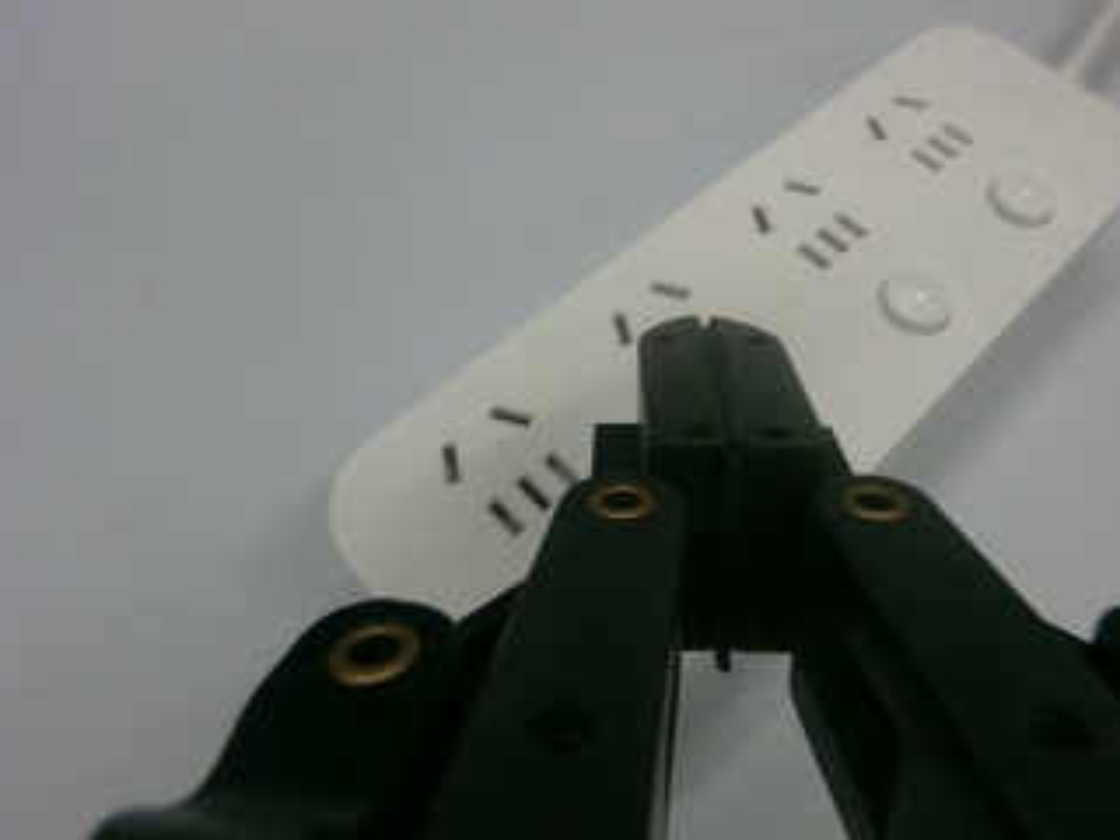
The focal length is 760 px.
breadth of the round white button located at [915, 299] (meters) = 0.015
